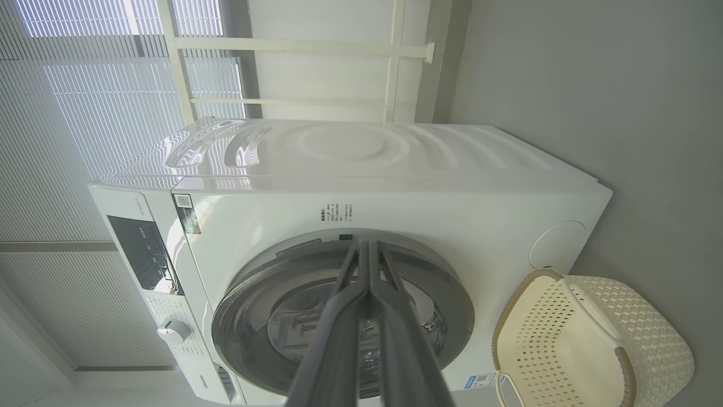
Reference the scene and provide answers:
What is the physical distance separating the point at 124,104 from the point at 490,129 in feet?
5.122

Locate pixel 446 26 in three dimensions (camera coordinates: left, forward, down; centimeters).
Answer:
(-32.4, 99.5, -73.4)

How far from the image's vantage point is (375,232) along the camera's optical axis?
0.440m

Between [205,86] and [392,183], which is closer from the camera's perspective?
[392,183]

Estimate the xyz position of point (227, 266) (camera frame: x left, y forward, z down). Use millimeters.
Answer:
(217, 459, 67)

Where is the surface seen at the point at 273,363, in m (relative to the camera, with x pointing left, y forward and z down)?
(0.180, 0.583, 0.292)

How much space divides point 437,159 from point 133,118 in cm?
147.4

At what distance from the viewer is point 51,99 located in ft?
3.896

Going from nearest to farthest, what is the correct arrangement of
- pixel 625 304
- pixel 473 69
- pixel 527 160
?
pixel 625 304, pixel 527 160, pixel 473 69

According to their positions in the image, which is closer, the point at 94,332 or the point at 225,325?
the point at 225,325

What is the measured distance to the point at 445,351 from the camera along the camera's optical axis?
57.5 centimetres

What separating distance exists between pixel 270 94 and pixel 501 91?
37.08 inches

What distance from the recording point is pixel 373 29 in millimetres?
1126

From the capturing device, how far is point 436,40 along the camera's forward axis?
1088mm

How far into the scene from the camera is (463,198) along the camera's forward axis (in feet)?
1.408

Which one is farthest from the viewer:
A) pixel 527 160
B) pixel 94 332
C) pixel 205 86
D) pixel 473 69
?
pixel 94 332

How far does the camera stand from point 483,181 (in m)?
0.460

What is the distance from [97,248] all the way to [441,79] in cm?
199.1

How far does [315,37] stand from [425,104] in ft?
1.767

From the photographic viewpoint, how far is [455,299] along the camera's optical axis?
0.477 m

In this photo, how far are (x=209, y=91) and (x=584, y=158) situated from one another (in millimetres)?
1402

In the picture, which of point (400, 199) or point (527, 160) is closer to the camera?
point (400, 199)

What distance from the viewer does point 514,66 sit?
0.737m
